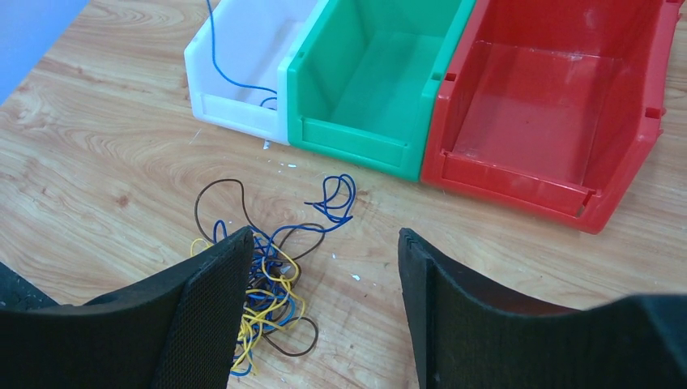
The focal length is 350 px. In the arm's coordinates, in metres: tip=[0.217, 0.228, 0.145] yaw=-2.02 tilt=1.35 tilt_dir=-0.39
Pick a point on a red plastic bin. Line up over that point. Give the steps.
Red plastic bin: pixel (544, 131)
Spot straight below the gripper: (380, 296)
Offset right in the picture ≈ 0.142 m
Offset up in the picture ≈ 0.122 m
Picture right, in the arm's axes = (cos(yaw), sin(yaw)) = (cos(-2.02), sin(-2.02)) = (-0.434, -0.901)
Picture up, in the arm's axes = (-sin(yaw), cos(yaw)) = (0.901, -0.434)
Move = offset right × picture right + offset up × picture up = 0.142 × (-0.434, -0.901) + 0.122 × (0.901, -0.434) = (0.048, -0.181) m
New position = tip + move = (0.217, 0.228) + (0.048, -0.181) = (0.265, 0.047) m
Length of the move = √(0.048² + (-0.181)²) = 0.187 m
Lined up before the move (within 0.02 m)? 0.187 ≥ 0.02, so no
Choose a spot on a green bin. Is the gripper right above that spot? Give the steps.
Green bin: pixel (368, 66)
Spot straight below the gripper: (380, 296)
Offset right in the picture ≈ 0.001 m
Offset up in the picture ≈ 0.228 m
Picture right, in the arm's axes = (cos(yaw), sin(yaw)) = (cos(-2.02), sin(-2.02)) = (-0.434, -0.901)
Picture up, in the arm's axes = (-sin(yaw), cos(yaw)) = (0.901, -0.434)
Move = offset right × picture right + offset up × picture up = 0.001 × (-0.434, -0.901) + 0.228 × (0.901, -0.434) = (0.205, -0.100) m
New position = tip + move = (0.217, 0.228) + (0.205, -0.100) = (0.422, 0.128) m
Length of the move = √(0.205² + (-0.100)²) = 0.228 m
Lined up (within 0.02 m)? 0.228 ≥ 0.02, so no
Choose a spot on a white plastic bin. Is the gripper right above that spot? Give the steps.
White plastic bin: pixel (263, 27)
Spot straight below the gripper: (380, 296)
Offset right in the picture ≈ -0.114 m
Offset up in the picture ≈ 0.296 m
Picture right, in the arm's axes = (cos(yaw), sin(yaw)) = (cos(-2.02), sin(-2.02)) = (-0.434, -0.901)
Picture up, in the arm's axes = (-sin(yaw), cos(yaw)) = (0.901, -0.434)
Move = offset right × picture right + offset up × picture up = -0.114 × (-0.434, -0.901) + 0.296 × (0.901, -0.434) = (0.316, -0.026) m
New position = tip + move = (0.217, 0.228) + (0.316, -0.026) = (0.533, 0.202) m
Length of the move = √(0.316² + (-0.026)²) = 0.317 m
Lined up (within 0.02 m)? 0.317 ≥ 0.02, so no
